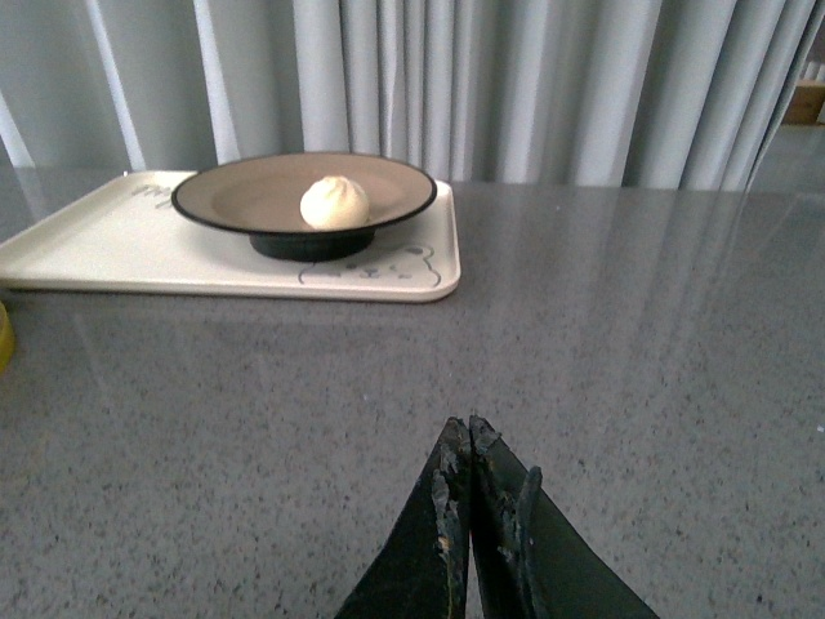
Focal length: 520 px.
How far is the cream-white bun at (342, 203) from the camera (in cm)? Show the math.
Actual span ≈ 5.6 cm
Edge pixels: (300, 203), (368, 203)
Apparent span = 368 - 300 = 68 px
Distance = focal length · actual span / apparent span = 520 · 5.6 / 68 = 42.8 cm
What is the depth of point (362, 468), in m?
0.248
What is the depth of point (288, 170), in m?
0.545
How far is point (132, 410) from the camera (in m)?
0.279
